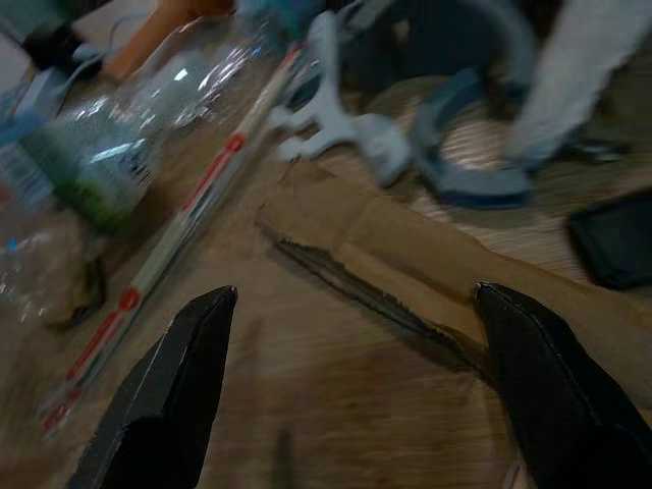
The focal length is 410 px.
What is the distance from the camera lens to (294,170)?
162mm

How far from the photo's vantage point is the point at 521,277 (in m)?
0.10

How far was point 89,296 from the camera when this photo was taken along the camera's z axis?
0.18 metres

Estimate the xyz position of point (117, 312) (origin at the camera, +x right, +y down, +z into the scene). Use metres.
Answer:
(-0.083, 0.029, 0.163)

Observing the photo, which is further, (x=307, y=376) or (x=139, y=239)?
(x=139, y=239)

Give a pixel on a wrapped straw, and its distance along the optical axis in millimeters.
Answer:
[195, 195], 181 millimeters

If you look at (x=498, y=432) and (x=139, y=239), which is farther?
(x=139, y=239)

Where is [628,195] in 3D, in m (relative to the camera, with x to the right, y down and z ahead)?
(0.084, -0.012, 0.115)

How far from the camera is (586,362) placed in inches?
2.92

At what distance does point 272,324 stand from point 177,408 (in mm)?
78

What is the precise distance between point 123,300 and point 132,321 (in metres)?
0.01

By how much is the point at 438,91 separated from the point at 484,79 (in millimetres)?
16

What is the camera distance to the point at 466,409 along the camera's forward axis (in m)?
0.11

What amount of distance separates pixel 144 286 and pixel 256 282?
50mm

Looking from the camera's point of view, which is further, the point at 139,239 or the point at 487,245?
the point at 139,239

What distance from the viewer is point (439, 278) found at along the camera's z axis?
0.11 m

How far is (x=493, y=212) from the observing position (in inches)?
5.23

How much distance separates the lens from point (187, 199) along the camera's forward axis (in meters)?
0.18
